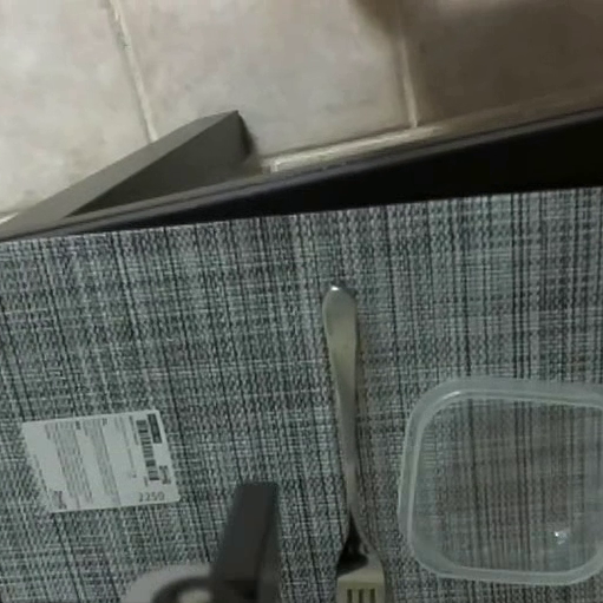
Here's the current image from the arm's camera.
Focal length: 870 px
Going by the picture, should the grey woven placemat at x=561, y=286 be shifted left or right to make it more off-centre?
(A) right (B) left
(A) right
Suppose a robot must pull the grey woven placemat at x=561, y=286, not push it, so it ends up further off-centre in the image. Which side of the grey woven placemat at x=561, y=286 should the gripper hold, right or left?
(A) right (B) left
(A) right
